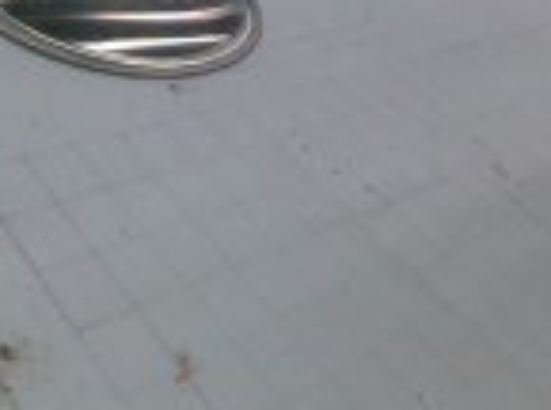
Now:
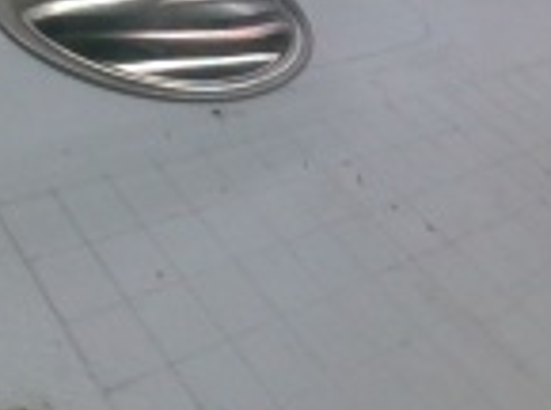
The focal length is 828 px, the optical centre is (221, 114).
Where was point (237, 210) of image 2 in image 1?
[193, 174]
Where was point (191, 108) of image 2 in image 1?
[150, 83]
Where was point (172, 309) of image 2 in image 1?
[136, 260]
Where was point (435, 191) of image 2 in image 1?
[374, 158]
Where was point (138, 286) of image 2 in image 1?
[104, 240]
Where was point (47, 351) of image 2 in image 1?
[23, 296]
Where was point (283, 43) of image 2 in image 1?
[234, 25]
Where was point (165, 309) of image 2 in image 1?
[129, 260]
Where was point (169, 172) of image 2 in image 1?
[130, 141]
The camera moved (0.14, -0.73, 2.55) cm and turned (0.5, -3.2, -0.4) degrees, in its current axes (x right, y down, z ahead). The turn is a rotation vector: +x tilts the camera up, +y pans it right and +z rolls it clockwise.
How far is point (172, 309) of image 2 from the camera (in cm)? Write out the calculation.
In image 1: (136, 260)
Lens distortion: small
Corrected for the turn = (136, 260) rotated by (-0.5, 3.2, 0.4) degrees = (181, 266)
Shift in y = 266 - 309 = -43 px
Pixels from centre = 266 - 114 = 152 px
Depth = (focal length · move down - pixels from centre · move ahead) / shift = (828 · (-0.73) - 152 · 2.55) / (-43) = (-604.44 - 387.6) / (-43) = -992.04 / (-43) = 23.1 cm
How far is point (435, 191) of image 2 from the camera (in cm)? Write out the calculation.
In image 1: (374, 158)
Lens distortion: small
Corrected for the turn = (374, 158) rotated by (-0.5, 3.2, 0.4) degrees = (422, 167)
Shift in y = 167 - 191 = -24 px
Pixels from centre = 167 - 114 = 53 px
Depth = (focal length · move down - pixels from centre · move ahead) / shift = (828 · (-0.73) - 53 · 2.55) / (-24) = (-604.44 - 135.15) / (-24) = -739.59 / (-24) = 30.8 cm
